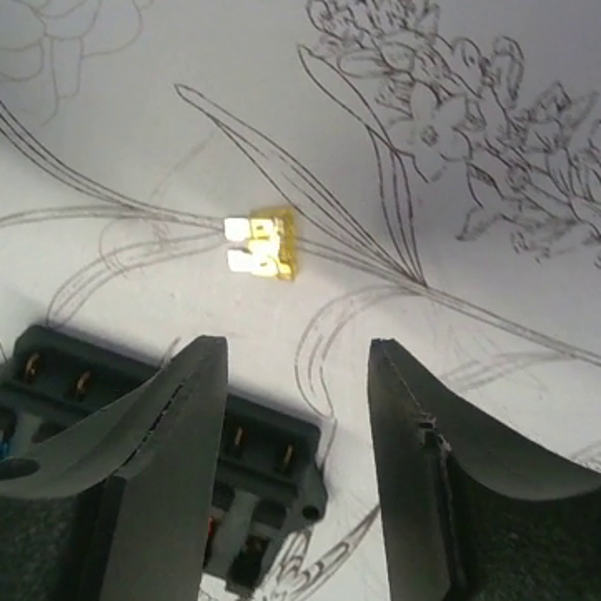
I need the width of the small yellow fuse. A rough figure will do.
17mm
